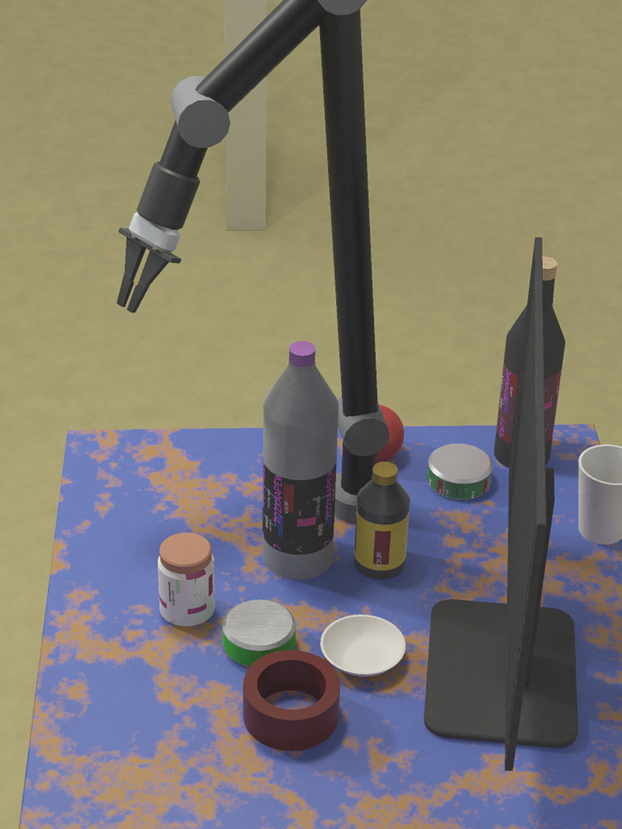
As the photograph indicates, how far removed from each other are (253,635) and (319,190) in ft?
10.051

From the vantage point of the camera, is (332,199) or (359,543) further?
(359,543)

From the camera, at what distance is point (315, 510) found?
1944mm

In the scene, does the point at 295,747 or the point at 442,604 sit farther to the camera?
the point at 442,604

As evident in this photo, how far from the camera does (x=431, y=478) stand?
2141mm

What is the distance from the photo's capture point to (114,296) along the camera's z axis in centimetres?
429.3

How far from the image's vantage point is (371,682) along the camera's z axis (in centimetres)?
186.3

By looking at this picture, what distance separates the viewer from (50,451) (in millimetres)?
3745

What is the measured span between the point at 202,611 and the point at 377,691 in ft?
0.753

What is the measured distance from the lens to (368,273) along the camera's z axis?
1.894 meters

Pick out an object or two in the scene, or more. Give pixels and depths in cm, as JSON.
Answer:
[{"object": "bottle", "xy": [299, 469], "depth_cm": 190.1}]

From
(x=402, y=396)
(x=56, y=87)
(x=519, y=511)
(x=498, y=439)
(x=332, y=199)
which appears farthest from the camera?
(x=56, y=87)

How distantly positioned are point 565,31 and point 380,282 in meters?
1.881

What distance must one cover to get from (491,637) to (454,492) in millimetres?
266

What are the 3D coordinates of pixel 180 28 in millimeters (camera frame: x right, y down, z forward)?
(-460, -1358, 5745)

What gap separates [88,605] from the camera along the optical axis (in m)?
1.957

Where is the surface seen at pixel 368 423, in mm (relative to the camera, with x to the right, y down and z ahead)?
(71, 10, 2005)

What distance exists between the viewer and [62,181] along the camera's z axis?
15.762 ft
